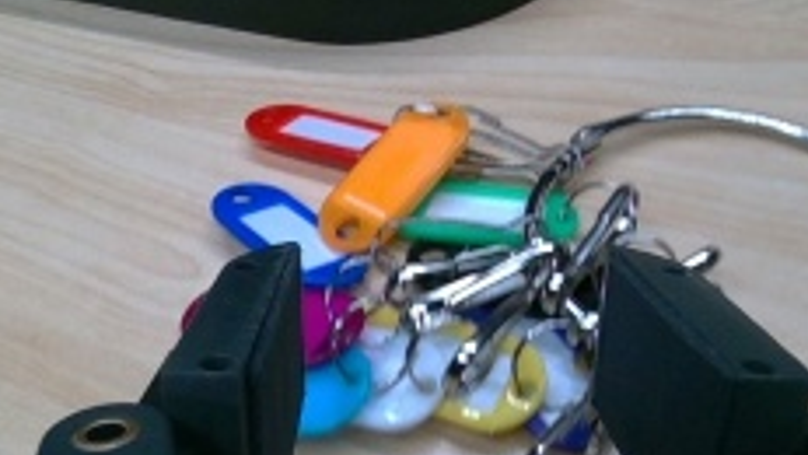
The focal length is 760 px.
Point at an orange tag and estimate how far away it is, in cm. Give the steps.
Position in the image: (404, 166)
Edges: (330, 246), (456, 106)
Size in the image = √((456 − 330)² + (246 − 106)²) = 188 px
Physical size ≈ 4.8 cm
Depth = focal length × physical size ÷ size in the image = 760 × 4.8 ÷ 188 = 19.4 cm
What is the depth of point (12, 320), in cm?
18.5
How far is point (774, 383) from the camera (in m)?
0.07
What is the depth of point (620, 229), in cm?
16.8
